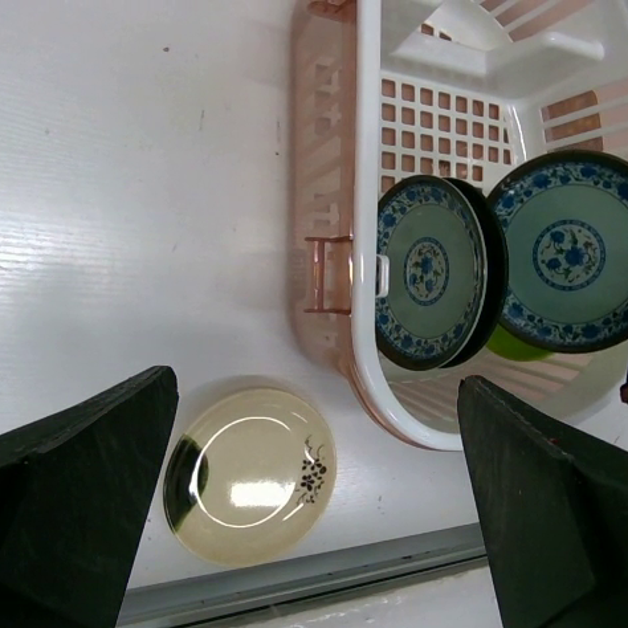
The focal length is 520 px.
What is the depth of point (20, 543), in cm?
7.8
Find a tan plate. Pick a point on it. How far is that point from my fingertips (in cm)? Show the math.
Where the fingertips would meet: at (313, 381), depth ≈ 14.9 cm
Tan plate: at (251, 469), depth ≈ 44.6 cm
Ahead = object depth - fingertip depth = 44.6 - 14.9 = 29.7 cm
Right of the fingertips ≈ -6.6 cm
Down from the fingertips ≈ 10.9 cm
Straight-line distance = √(ahead² + right² + down²) = √(29.7² + (-6.6)² + 10.9²) = 32.3 cm
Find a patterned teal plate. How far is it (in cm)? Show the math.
Pixel: (590, 225)
Edges: (578, 151), (596, 350)
Apparent size = √((596 - 578)² + (350 - 151)²) = 200 px
Actual size ≈ 14.7 cm
Depth = focal length · actual size / apparent size = 520 · 14.7 / 200 = 38.2 cm
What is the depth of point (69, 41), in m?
0.36
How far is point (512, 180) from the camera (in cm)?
40.4
